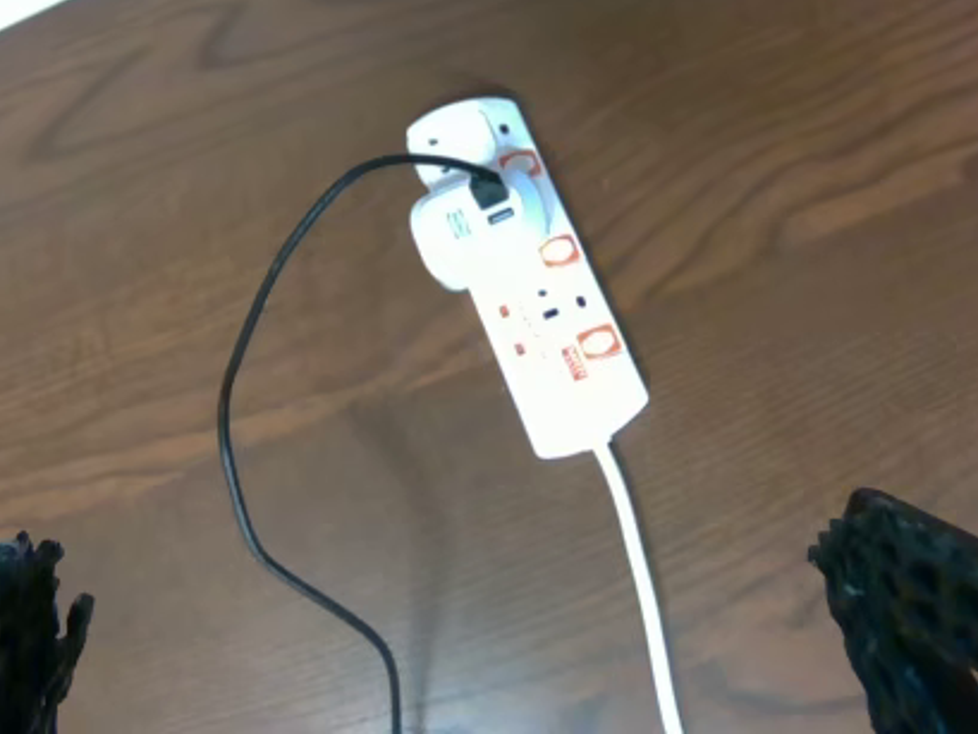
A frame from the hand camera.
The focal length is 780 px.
- How far away from the fingertips is the socket at pixel [529, 316]?
- 32.5 cm
